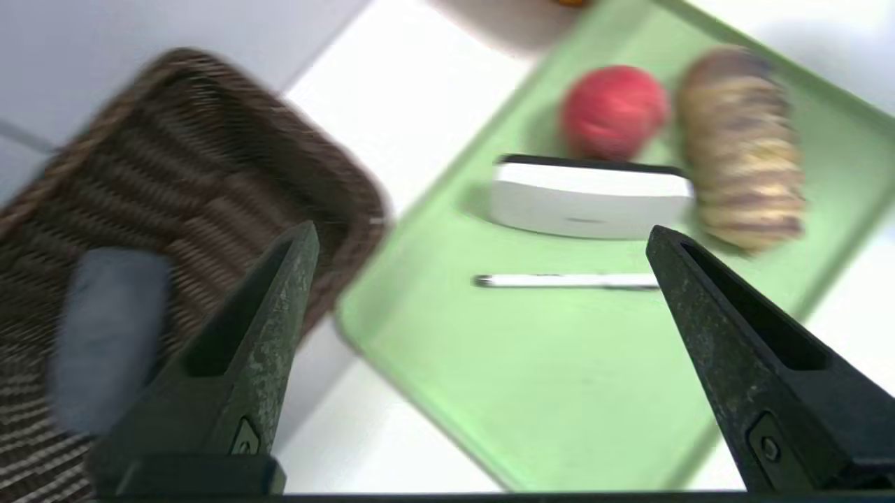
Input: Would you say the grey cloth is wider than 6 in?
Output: no
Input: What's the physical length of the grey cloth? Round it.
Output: roughly 5 in
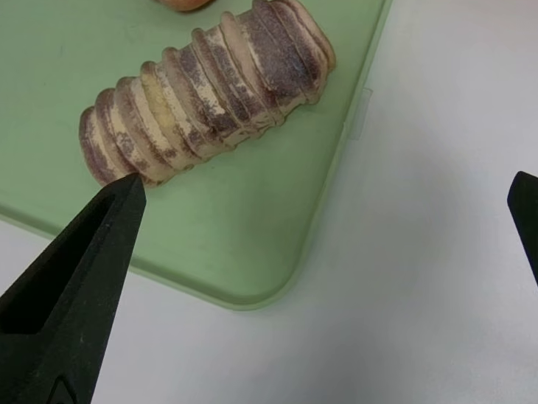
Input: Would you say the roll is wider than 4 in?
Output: no
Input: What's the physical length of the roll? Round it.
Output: roughly 6 in
